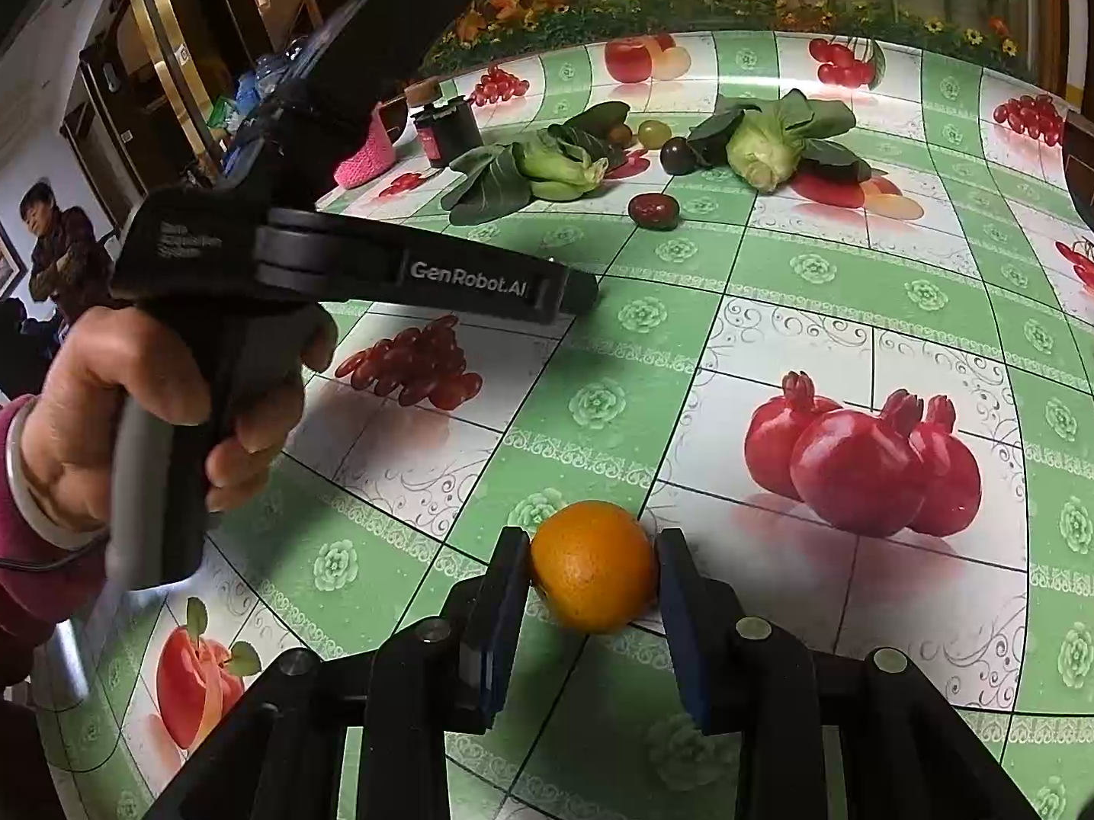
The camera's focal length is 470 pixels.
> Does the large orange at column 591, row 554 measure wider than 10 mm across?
Yep.
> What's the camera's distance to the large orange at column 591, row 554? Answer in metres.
0.105
